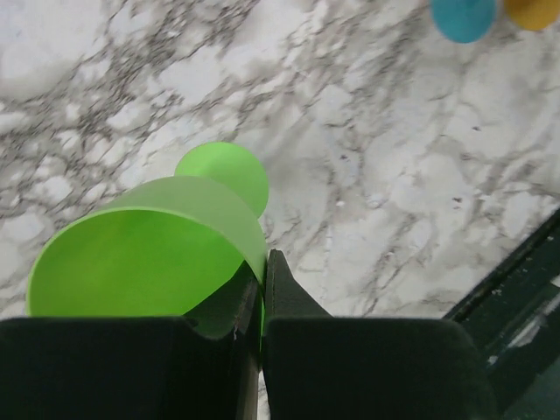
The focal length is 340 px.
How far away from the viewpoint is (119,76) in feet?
0.993

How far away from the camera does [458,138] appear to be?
0.364 metres

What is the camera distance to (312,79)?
332mm

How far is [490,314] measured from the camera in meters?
0.391

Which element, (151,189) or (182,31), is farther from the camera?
(182,31)

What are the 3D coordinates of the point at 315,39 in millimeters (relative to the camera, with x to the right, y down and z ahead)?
(31, -168, 329)

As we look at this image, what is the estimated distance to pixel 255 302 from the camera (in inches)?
3.56

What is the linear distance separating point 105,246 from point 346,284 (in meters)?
0.261

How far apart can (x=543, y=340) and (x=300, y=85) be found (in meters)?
0.409

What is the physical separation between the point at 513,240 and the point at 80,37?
19.09 inches

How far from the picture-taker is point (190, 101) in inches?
12.39

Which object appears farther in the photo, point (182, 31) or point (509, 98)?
point (509, 98)

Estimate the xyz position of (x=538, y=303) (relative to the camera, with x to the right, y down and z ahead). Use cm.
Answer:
(30.2, 10.5, 40.0)

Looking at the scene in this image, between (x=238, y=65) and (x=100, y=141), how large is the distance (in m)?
0.143

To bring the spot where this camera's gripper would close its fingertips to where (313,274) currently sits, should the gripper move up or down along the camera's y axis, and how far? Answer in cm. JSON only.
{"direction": "down", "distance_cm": 4.2}

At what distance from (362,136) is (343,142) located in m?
0.021

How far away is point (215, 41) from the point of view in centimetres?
31.4

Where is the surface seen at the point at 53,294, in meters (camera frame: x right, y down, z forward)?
(-0.082, 0.029, 0.122)

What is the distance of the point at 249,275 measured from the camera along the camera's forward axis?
0.364ft

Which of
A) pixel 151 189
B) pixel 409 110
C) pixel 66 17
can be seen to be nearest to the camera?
pixel 151 189

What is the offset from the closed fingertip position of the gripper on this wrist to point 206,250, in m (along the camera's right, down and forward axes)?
(-0.033, 0.000, 0.029)

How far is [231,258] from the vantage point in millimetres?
175

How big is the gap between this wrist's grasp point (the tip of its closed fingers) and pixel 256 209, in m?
0.125

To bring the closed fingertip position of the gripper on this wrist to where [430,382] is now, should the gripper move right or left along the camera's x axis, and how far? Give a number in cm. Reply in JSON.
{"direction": "right", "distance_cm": 2.0}

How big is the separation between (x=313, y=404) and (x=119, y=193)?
0.322m

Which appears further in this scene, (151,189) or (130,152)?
(130,152)

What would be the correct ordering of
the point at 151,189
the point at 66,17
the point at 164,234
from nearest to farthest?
the point at 151,189
the point at 164,234
the point at 66,17
